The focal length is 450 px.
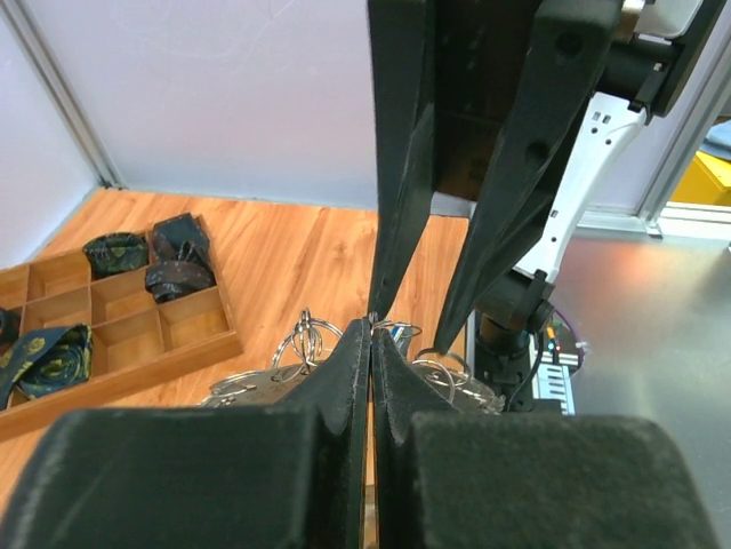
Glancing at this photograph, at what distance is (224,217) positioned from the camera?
789 mm

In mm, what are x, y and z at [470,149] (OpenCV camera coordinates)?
(40, -54, 185)

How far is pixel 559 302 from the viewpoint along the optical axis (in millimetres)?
643

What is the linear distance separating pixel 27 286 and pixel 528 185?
0.73 m

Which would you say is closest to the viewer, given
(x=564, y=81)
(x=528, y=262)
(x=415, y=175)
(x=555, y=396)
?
(x=564, y=81)

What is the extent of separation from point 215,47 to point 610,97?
0.57 meters

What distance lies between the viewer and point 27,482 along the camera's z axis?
32 mm

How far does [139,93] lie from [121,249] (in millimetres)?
307

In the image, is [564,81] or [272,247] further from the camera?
[272,247]

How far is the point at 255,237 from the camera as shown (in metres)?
0.75

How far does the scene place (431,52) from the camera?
5.81 inches

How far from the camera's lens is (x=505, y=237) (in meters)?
0.17

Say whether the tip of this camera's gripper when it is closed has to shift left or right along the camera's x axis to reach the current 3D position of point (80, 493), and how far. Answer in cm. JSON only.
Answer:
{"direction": "left", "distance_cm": 2.0}

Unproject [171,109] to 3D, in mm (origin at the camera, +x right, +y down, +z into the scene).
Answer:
(-350, -295, 772)

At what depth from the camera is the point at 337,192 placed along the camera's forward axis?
0.85 m

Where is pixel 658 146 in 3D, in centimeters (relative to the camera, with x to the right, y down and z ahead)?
(43.9, -20.2, 67.7)

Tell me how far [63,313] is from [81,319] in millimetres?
34

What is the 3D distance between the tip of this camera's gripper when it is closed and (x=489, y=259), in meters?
0.06

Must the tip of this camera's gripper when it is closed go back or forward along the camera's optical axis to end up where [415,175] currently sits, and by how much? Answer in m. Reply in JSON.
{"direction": "forward", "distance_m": 0.023}

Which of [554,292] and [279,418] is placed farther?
[554,292]

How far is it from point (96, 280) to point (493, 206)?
2.169 feet

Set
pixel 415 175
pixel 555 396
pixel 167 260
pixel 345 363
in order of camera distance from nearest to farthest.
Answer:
1. pixel 345 363
2. pixel 415 175
3. pixel 555 396
4. pixel 167 260

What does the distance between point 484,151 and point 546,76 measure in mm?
53

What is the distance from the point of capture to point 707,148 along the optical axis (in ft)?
3.53

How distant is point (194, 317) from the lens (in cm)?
63.3

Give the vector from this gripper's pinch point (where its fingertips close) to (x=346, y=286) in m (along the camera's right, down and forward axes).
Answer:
(-0.038, -0.007, 0.525)

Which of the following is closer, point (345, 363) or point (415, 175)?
point (345, 363)
